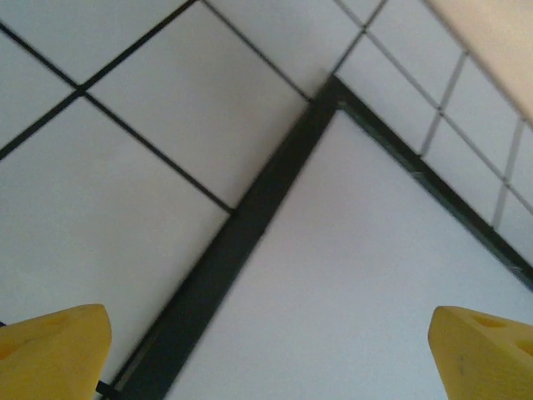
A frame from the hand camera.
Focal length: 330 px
From the jaws, how far left or right is the black frame bar? Round it.
Left: 5cm.

vertical distance from gripper axis to the black frame bar (tool frame)? Round it.
Down: 6cm.

2cm forward along the gripper axis — would that still leave it short of the black frame bar? Reply YES or NO.
YES.

